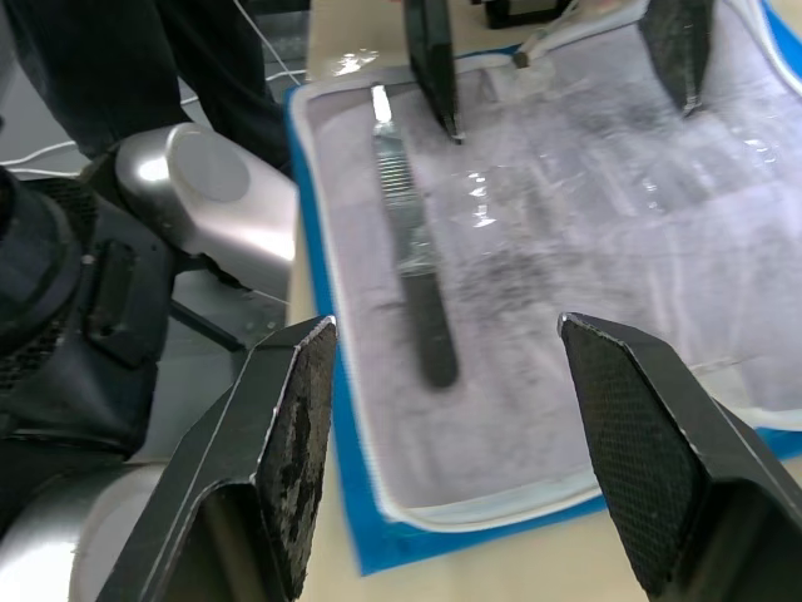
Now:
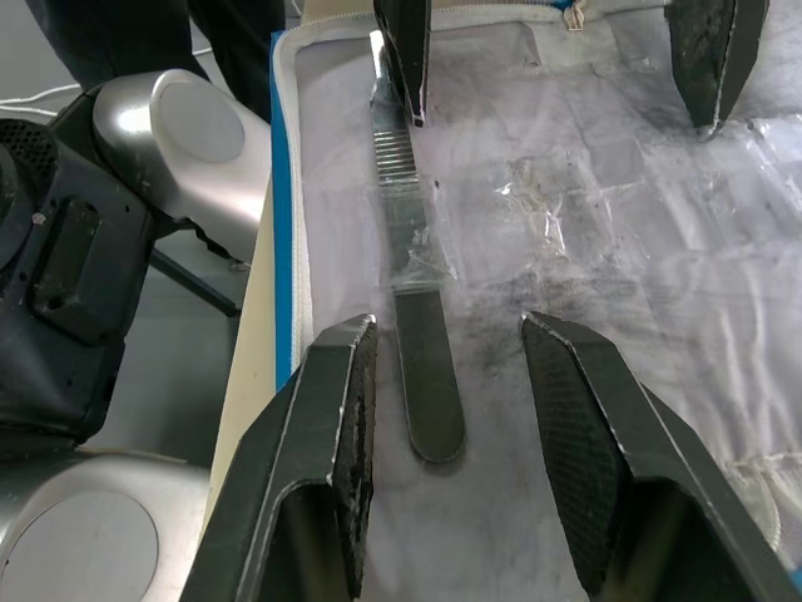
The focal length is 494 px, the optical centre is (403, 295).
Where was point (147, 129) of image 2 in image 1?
[165, 177]
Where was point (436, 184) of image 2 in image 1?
[426, 195]
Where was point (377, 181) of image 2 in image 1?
[382, 195]
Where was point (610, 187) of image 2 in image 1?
[559, 182]
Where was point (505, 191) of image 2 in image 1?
[480, 194]
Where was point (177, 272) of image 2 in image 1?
[180, 313]
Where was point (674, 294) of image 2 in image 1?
[612, 259]
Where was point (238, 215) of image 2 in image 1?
[248, 246]
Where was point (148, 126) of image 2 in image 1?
[166, 174]
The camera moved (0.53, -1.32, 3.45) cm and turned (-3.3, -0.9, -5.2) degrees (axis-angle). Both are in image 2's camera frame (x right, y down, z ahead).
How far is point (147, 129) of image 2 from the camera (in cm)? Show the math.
In image 1: (165, 177)
Lens distortion: small
Corrected for the turn = (165, 177) rotated by (3.3, 0.9, 5.2) degrees = (184, 126)
Shift in x = 184 - 147 = 37 px
Pixels from centre = 184 - 403 = -219 px
Depth = (focal length * move right - pixels from centre * move ahead) / shift = (494 * 0.53 - (-219) * 3.45) / 37 = (261.82 - (-755.55)) / 37 = 1017.37 / 37 = 27.5 cm
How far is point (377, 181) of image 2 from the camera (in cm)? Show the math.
In image 1: (382, 195)
Lens distortion: small
Corrected for the turn = (382, 195) rotated by (3.3, 0.9, 5.2) degrees = (400, 164)
Shift in x = 400 - 377 = 23 px
Pixels from centre = 400 - 403 = -3 px
Depth = (focal length * move right - pixels from centre * move ahead) / shift = (494 * 0.53 - (-3) * 3.45) / 23 = (261.82 - (-10.35)) / 23 = 272.17 / 23 = 11.8 cm
